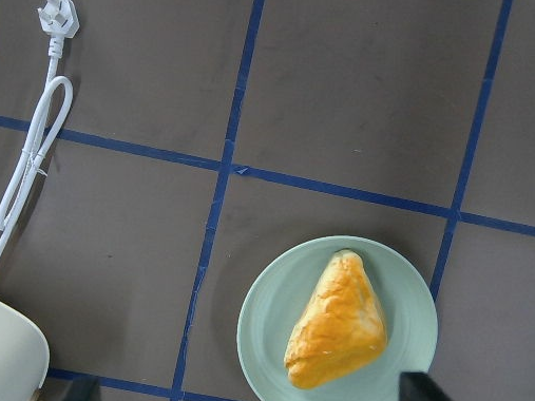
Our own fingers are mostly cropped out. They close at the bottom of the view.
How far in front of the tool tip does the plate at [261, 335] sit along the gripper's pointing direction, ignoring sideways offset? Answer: 32.2 cm.
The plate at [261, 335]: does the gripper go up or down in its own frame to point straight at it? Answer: Down.
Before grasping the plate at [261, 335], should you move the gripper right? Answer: Yes.
